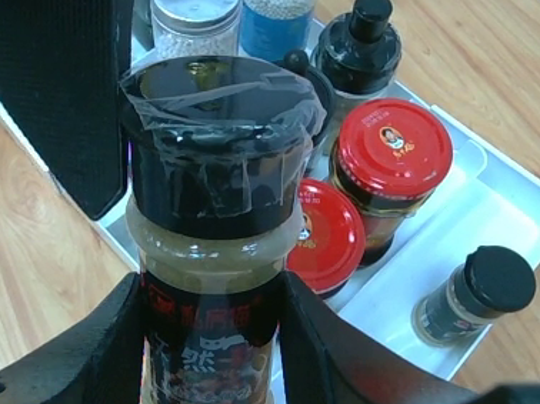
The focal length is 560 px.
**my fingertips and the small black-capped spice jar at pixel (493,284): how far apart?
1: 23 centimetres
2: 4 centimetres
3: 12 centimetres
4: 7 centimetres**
1: 23 centimetres

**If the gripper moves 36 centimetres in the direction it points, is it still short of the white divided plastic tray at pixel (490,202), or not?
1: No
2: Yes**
1: No

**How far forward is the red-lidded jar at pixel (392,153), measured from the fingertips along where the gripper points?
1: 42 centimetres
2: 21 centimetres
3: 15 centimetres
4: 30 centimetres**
3: 15 centimetres

